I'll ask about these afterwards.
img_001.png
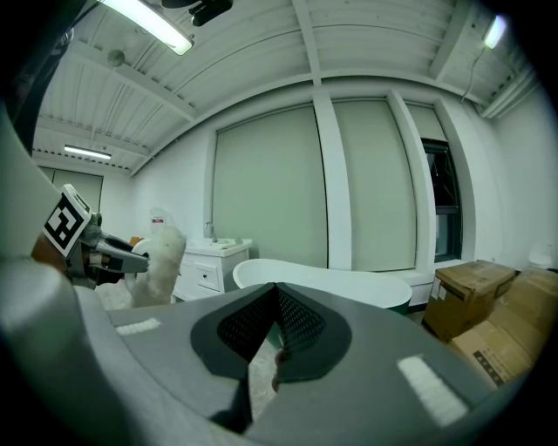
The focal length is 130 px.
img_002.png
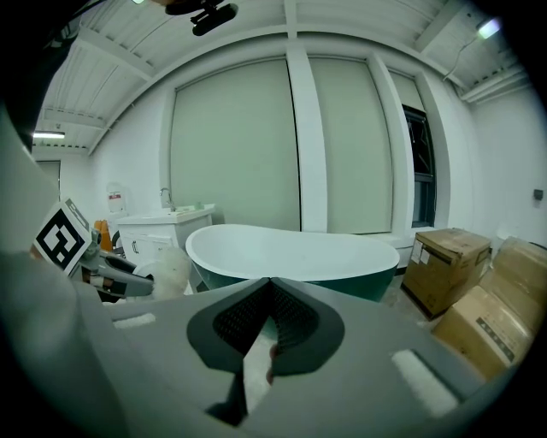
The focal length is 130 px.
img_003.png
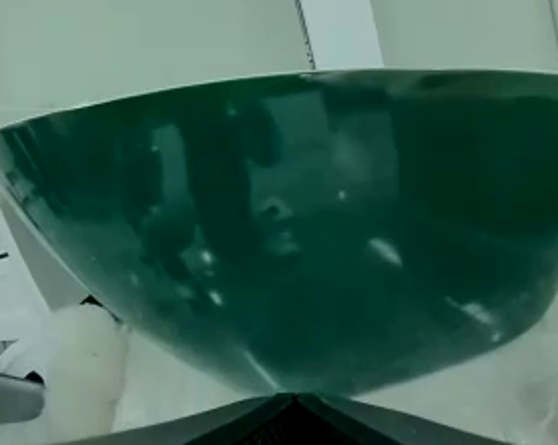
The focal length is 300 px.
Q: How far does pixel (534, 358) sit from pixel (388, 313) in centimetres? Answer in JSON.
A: {"answer_cm": 38}
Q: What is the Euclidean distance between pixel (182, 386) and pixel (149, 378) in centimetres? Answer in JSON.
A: {"answer_cm": 12}
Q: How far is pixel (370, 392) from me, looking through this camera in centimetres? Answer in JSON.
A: {"answer_cm": 51}
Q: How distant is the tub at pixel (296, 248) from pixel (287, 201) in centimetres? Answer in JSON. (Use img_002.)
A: {"answer_cm": 45}
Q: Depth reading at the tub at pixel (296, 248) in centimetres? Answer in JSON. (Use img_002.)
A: {"answer_cm": 98}
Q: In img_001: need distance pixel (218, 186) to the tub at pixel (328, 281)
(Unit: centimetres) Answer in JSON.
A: {"answer_cm": 176}
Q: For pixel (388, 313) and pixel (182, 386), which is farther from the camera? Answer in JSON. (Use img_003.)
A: {"answer": "pixel (182, 386)"}
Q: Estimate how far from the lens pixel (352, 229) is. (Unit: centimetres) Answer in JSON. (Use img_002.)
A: {"answer_cm": 115}
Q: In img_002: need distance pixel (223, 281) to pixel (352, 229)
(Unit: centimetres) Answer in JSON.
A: {"answer_cm": 121}
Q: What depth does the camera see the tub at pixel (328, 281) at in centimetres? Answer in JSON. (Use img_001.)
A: {"answer_cm": 105}
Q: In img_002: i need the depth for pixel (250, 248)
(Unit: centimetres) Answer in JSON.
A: {"answer_cm": 99}
